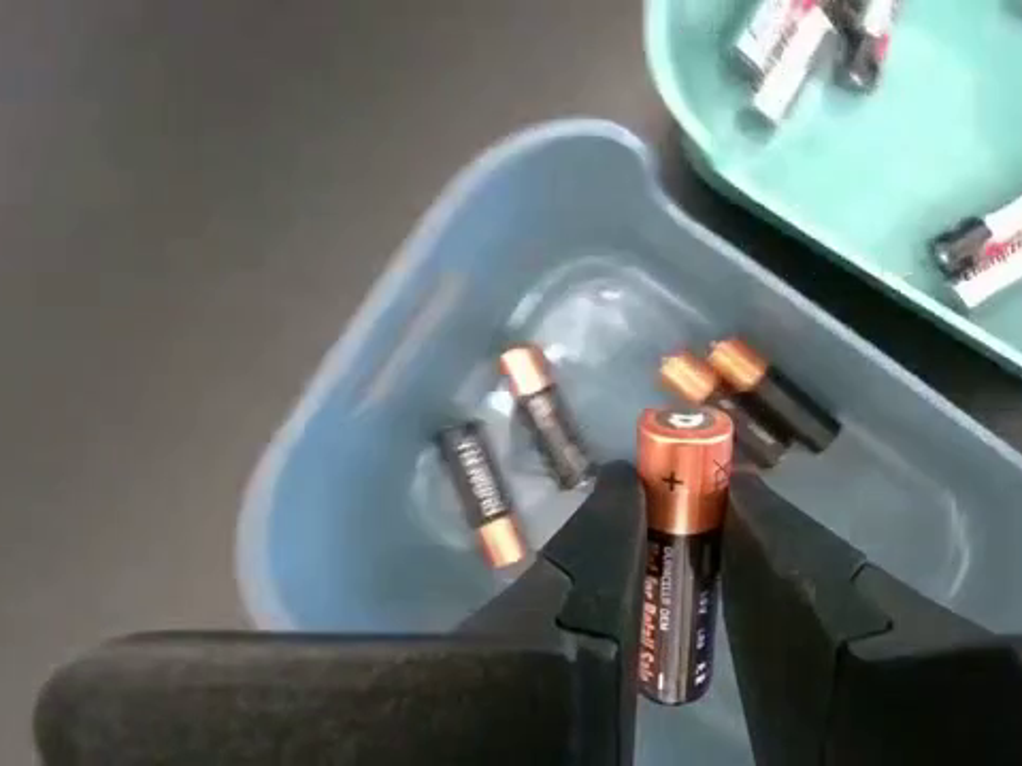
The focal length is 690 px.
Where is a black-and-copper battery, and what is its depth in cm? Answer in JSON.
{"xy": [684, 458], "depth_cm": 9.7}
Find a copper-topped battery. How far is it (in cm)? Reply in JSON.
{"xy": [778, 403], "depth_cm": 22.0}
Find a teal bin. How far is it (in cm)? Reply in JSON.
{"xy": [997, 107], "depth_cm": 22.6}
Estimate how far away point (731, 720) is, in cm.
23.3
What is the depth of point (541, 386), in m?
0.22
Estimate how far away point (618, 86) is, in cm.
23.1
